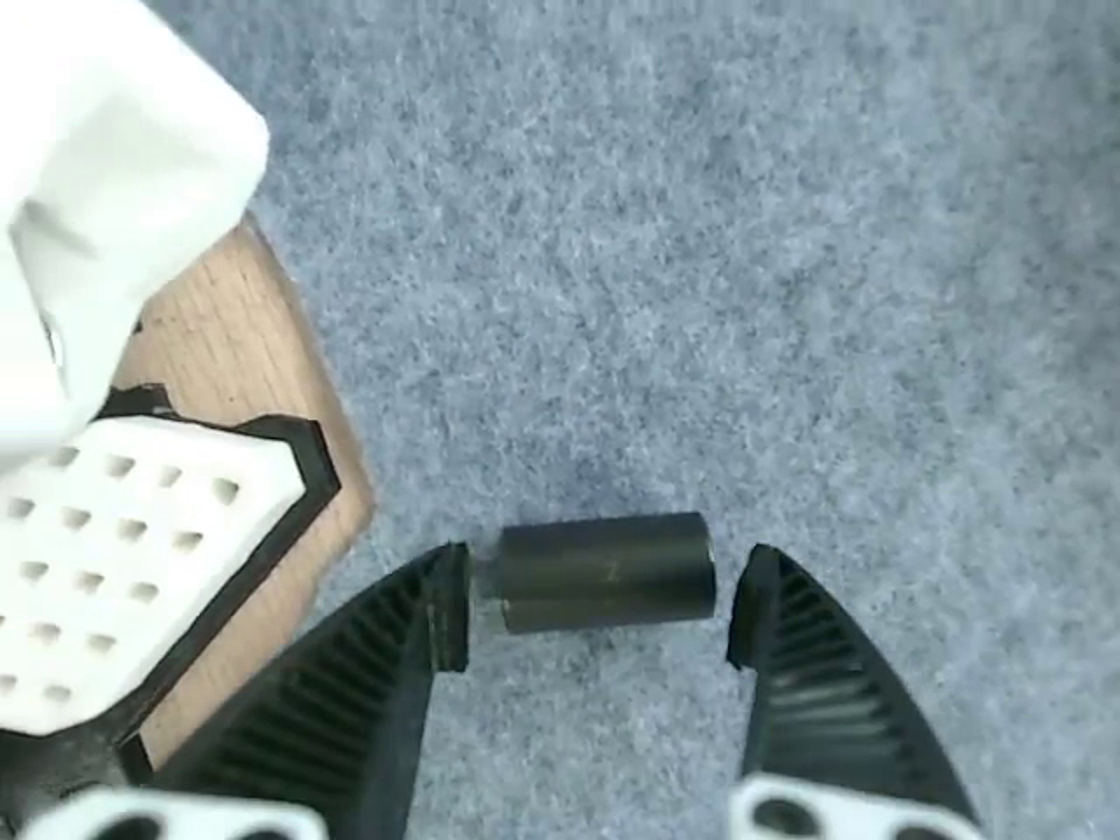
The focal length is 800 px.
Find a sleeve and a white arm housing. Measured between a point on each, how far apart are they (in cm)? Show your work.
Sleeve: at (604, 567), depth ≈ 12.5 cm
White arm housing: at (105, 195), depth ≈ 9.7 cm
Difference in the image plane ≈ 8.1 cm
Depth difference = 12.5 - 9.7 = 2.8 cm
Total distance = √(difference in the image plane² + depth difference²) = √(8.1² + 2.8²) = 8.6 cm
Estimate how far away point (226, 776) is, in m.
0.08
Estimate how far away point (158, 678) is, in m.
0.14
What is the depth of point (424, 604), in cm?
10.8
